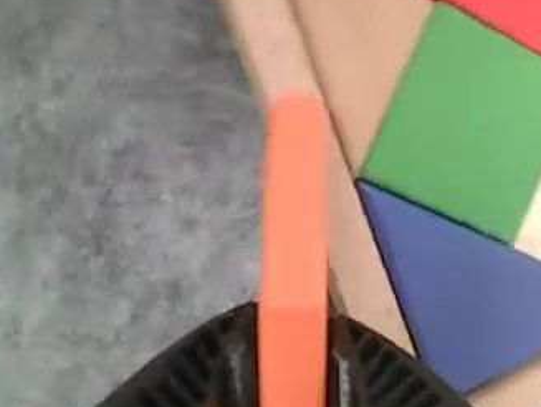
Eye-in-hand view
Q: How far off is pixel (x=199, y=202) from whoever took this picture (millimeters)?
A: ~142 millimeters
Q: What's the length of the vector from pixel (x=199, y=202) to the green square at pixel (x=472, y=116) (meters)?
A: ~0.056 meters
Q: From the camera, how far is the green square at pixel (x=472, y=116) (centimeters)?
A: ~14.6 centimeters
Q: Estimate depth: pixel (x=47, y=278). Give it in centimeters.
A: ~13.5 centimeters
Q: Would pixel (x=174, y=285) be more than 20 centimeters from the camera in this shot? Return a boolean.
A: false
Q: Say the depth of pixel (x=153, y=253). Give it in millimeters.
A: ~140 millimeters
